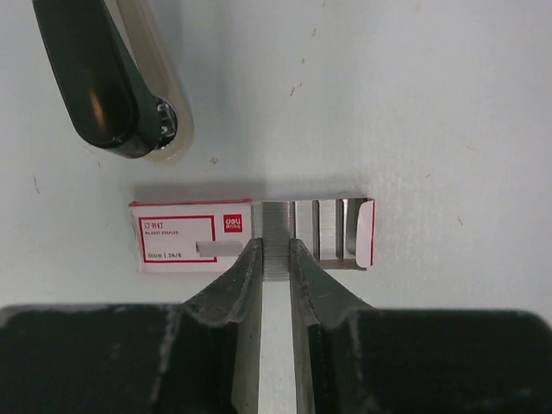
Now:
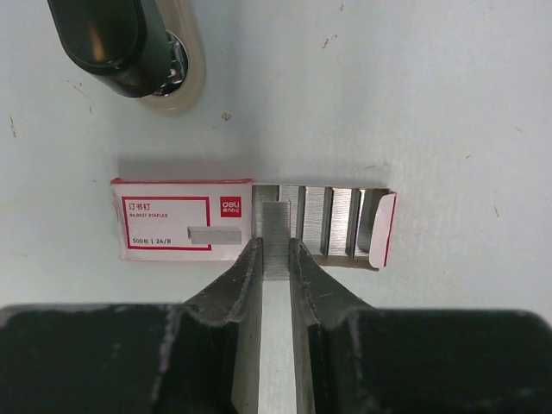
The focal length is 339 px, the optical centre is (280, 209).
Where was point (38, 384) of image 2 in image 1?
on the gripper
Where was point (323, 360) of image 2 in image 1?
on the gripper
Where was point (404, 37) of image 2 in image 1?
[362, 72]
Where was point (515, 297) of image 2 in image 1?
[492, 290]
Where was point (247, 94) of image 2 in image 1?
[232, 134]
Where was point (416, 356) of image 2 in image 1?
on the gripper
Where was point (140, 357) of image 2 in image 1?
on the gripper
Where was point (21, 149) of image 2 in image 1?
[46, 198]
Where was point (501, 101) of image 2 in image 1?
[455, 117]
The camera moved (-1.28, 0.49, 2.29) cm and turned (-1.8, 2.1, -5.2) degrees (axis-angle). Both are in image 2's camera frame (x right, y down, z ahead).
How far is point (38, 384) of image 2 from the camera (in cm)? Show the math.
Same point in image 1: it moves with the camera, so can't triangulate
Depth by eye ≈ 3.0 cm
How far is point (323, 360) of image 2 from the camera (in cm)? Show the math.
Same point in image 1: it moves with the camera, so can't triangulate
Depth by eye ≈ 5.1 cm
